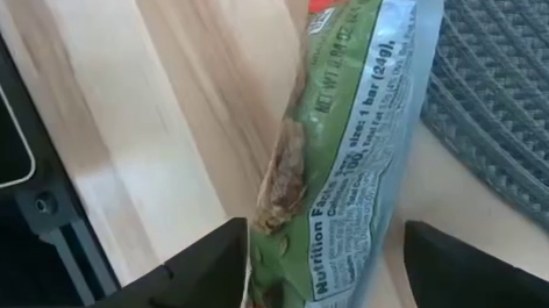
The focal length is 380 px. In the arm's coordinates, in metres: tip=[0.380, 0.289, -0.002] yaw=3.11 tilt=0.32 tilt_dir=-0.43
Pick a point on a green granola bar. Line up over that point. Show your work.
Green granola bar: pixel (342, 177)
Spot straight below the gripper: (327, 231)
Error right in the picture ~ 0.006 m
Error up in the picture ~ 0.021 m
Picture right, in the arm's axes = (cos(yaw), sin(yaw)) = (cos(3.11), sin(3.11)) = (-1.000, 0.032)
Picture up, in the arm's axes = (-sin(yaw), cos(yaw)) = (-0.032, -1.000)
Move = error right * picture right + error up * picture up = 0.006 * (-1.000, 0.032) + 0.021 * (-0.032, -1.000) = (-0.007, -0.021) m
Goal = tip + move = (0.380, 0.289) + (-0.007, -0.021) = (0.373, 0.268) m
Distance to move = sqrt((-0.007)**2 + (-0.021)**2) = 0.022 m
Lined up already (within 0.02 m)? 0.022 >= 0.02, so no
